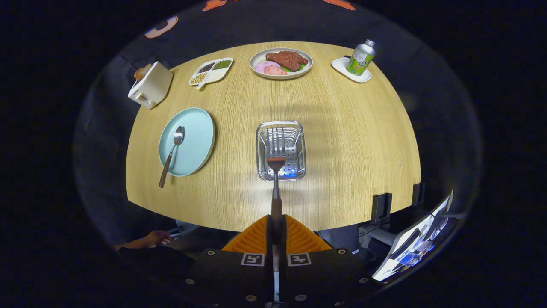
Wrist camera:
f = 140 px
What's the z-distance of pixel 306,174 from the camera, in centimeters? No need to be exact. Don't use digits. Thirty centimetres.
Give the depth of pixel 300,251 relative to the camera. (Unit: centimeters) No need to be exact. Don't use digits. Seven centimetres.
Report the point-to-point distance between pixel 190,137 and pixel 300,251. (Unit: centimeters) No need to be exact. Don't use digits. Thirty-eight centimetres.
Could you estimate how far pixel 307,148 is from the camera, in centimeters? No need to be exact. Don't use digits. Thirty centimetres.
Say the depth of pixel 250,111. (Unit: centimeters) No need to be exact. Don't use digits. Thirty-three centimetres.
